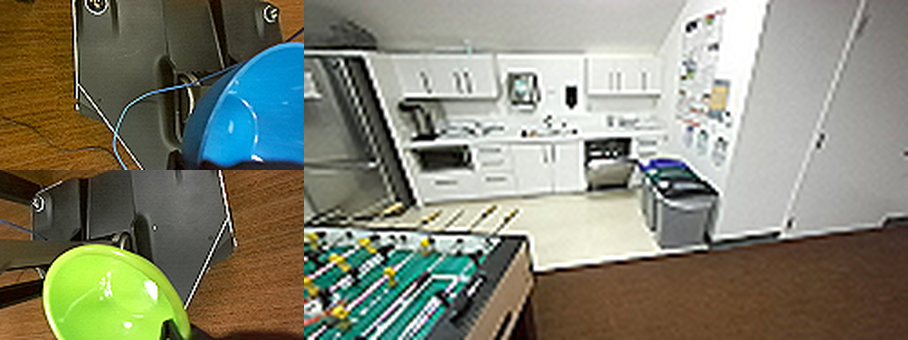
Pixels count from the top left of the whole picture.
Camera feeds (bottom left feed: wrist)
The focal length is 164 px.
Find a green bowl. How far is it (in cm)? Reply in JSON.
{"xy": [109, 292], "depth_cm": 16.9}
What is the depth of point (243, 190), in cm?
61.6
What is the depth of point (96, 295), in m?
0.166
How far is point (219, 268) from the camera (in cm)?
65.0
